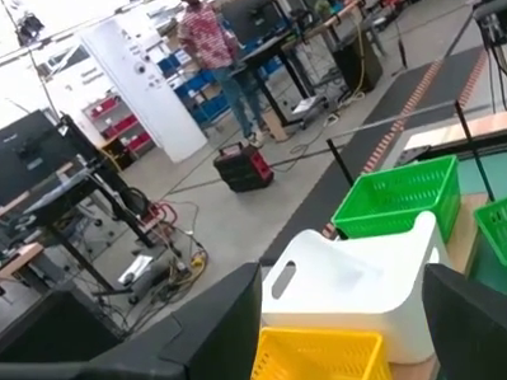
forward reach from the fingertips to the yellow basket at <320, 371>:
270 millimetres
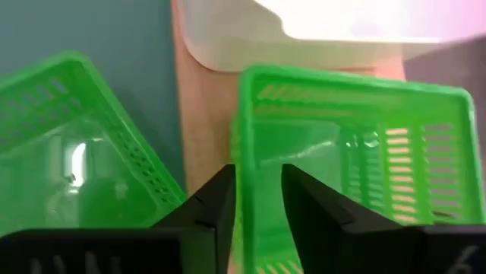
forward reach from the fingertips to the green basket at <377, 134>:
88 millimetres
